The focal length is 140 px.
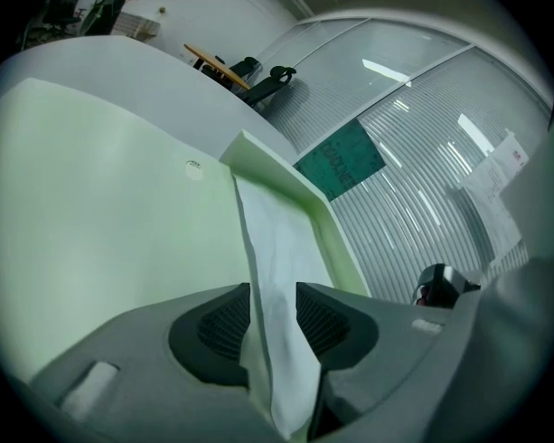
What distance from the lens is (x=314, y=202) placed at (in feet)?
0.839

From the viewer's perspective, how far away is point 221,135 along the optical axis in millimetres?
234

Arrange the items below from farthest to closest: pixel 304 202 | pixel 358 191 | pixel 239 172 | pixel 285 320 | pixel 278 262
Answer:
pixel 358 191
pixel 304 202
pixel 239 172
pixel 278 262
pixel 285 320

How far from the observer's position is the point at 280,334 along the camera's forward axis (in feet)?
0.365

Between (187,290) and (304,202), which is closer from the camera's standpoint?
(187,290)

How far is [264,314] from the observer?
0.368 ft

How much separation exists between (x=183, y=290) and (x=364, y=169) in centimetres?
47.8

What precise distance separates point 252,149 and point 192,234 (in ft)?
0.388

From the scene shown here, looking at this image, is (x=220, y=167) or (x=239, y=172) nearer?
(x=220, y=167)

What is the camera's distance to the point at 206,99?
0.852ft

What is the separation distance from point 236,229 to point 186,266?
0.198ft

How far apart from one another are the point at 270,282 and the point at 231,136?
0.291 metres

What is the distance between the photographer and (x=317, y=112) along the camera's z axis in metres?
0.695

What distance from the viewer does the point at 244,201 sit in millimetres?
161

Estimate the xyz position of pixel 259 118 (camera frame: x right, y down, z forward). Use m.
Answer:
(-0.080, -0.472, 0.538)

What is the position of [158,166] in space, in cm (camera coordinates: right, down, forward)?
(-11.1, -5.1, 9.9)

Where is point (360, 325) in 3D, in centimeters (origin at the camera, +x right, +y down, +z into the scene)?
(3.3, 4.3, 4.3)

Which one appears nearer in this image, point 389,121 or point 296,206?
point 296,206

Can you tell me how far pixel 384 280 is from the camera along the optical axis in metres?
0.402

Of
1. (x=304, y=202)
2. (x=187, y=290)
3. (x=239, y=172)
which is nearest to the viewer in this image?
(x=187, y=290)

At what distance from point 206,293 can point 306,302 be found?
0.220 feet

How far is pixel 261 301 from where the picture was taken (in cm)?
11.8

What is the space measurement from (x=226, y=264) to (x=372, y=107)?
2.874 ft
